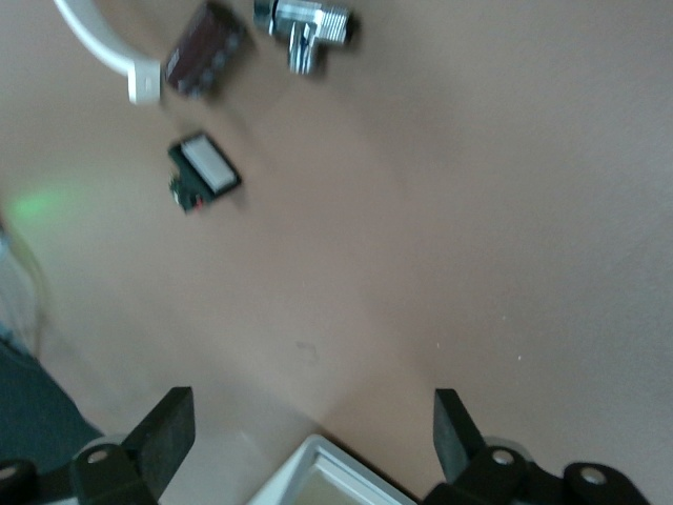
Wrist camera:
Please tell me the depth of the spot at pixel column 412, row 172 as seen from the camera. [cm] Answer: approx. 26.5cm
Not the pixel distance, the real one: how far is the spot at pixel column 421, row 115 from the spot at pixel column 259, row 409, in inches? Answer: approx. 14.1in
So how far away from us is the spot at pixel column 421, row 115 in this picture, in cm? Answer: approx. 24.7cm
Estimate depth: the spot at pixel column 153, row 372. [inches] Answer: approx. 20.0in
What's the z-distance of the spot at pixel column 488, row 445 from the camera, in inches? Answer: approx. 4.4in
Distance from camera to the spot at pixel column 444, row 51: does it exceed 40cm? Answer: no
